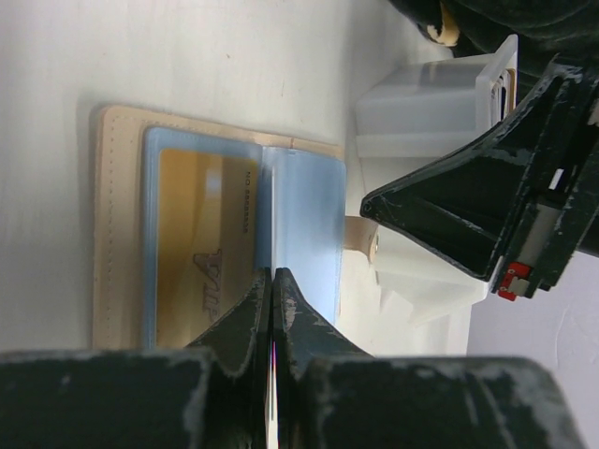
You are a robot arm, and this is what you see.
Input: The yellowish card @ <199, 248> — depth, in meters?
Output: 0.147m.
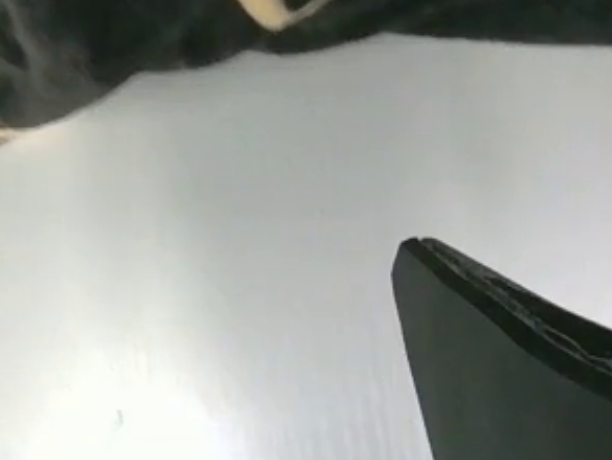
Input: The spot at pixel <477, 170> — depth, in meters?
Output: 0.357m.
